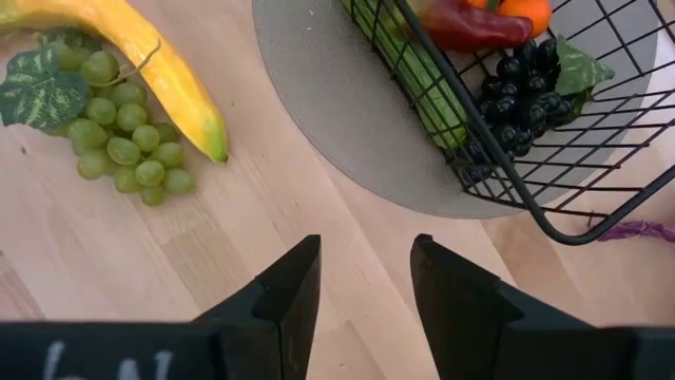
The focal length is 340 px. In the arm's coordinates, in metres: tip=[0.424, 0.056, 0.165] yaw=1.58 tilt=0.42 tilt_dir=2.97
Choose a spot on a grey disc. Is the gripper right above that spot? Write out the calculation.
Grey disc: pixel (354, 116)
Where the gripper would land: (334, 223)
Offset right in the image ≈ 0.017 m
Offset up in the image ≈ 0.089 m
Image right, in the arm's axes = (cos(yaw), sin(yaw)) = (cos(1.58), sin(1.58)) = (-0.009, 1.000)
Image up, in the arm's axes = (-sin(yaw), cos(yaw)) = (-1.000, -0.009)
Move = offset right × image right + offset up × image up = 0.017 × (-0.009, 1.000) + 0.089 × (-1.000, -0.009) = (-0.089, 0.016) m
New position = tip + move = (0.424, 0.056) + (-0.089, 0.016) = (0.335, 0.072) m
Distance to move = √((-0.089)² + 0.016²) = 0.090 m
Lined up (within 0.02 m)? 0.090 ≥ 0.02, so no
